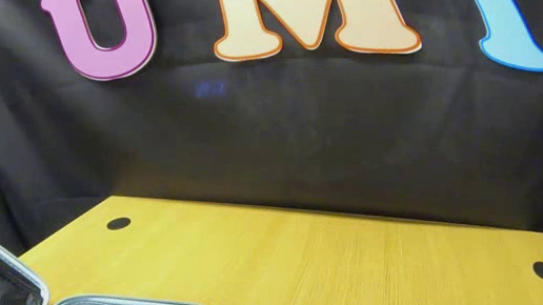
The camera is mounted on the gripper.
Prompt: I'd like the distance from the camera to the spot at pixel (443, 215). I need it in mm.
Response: I'd say 642mm.

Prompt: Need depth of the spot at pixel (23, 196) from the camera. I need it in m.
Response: It's roughly 0.834m from the lens.

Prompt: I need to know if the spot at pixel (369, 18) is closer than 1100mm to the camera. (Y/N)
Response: Y

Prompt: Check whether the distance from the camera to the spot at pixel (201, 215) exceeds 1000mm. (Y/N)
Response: N

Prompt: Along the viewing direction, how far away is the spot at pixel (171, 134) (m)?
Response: Looks like 0.701m.

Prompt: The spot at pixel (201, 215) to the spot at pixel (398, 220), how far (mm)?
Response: ~414mm

